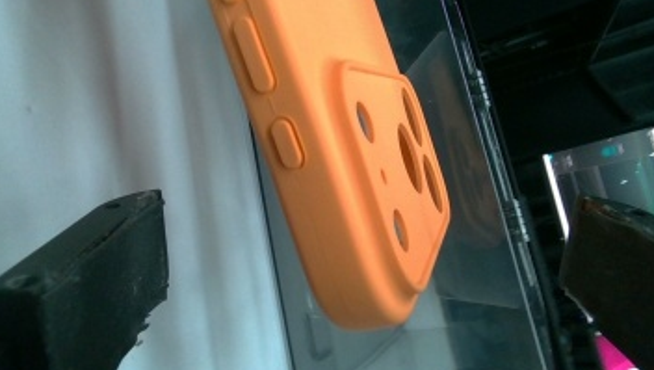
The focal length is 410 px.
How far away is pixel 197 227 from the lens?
147 millimetres

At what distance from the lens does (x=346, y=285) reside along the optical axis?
0.073m

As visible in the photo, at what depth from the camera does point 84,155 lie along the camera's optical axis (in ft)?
0.375

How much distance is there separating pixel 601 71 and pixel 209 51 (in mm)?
2039

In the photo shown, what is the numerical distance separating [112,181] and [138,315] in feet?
0.206

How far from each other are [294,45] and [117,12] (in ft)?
0.352

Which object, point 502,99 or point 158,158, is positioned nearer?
point 158,158

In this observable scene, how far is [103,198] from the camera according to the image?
0.116 m

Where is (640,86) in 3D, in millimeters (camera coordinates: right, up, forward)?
(1315, 414, 1685)

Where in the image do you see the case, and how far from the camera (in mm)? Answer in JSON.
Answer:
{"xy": [339, 136], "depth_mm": 72}

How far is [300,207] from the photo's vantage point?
73 mm

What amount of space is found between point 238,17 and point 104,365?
58mm

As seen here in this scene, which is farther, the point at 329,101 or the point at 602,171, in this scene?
the point at 602,171

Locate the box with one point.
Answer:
(448, 320)

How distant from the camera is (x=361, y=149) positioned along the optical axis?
0.073 m

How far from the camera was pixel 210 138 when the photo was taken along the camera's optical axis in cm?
16.5

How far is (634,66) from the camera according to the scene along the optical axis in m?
1.692

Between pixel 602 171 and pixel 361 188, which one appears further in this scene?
pixel 602 171

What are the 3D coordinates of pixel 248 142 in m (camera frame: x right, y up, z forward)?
(-0.037, 0.020, 0.188)
